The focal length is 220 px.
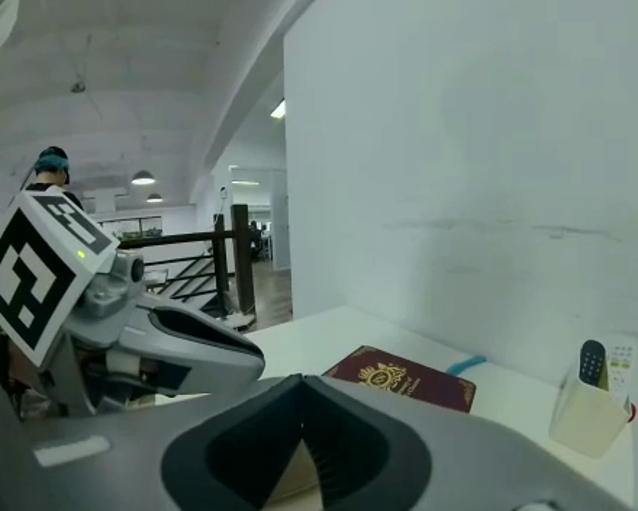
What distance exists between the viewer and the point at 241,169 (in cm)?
410.7

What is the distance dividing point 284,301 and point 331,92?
252.4cm

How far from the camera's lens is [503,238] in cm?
36.0

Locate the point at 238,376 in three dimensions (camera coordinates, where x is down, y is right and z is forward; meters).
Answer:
(0.078, -0.052, 0.124)

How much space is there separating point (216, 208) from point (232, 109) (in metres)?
2.382

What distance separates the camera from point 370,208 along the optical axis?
0.637 m

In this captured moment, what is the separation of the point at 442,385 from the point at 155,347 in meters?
0.362

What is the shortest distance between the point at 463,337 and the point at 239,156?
455.6 cm

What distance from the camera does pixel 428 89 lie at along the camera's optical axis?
1.430 ft

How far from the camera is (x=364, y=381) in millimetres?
307

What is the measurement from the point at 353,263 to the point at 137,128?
5222 mm

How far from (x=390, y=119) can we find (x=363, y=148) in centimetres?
11.9

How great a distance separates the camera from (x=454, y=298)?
44.8cm

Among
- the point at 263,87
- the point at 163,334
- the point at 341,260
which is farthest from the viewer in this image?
the point at 263,87

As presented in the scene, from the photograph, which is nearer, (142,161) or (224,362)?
(224,362)

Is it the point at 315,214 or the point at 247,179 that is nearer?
the point at 315,214

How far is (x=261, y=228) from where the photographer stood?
14.931 feet

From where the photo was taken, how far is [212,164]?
3170 millimetres

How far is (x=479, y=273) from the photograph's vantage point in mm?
403

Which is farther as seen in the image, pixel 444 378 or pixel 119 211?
pixel 119 211

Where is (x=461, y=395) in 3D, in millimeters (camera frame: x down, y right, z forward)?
(195, 208, 251)

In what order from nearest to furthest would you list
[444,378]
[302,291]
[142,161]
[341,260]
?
[444,378], [341,260], [302,291], [142,161]

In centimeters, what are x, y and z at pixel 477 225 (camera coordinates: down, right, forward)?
(-6.5, 32.5, 40.2)
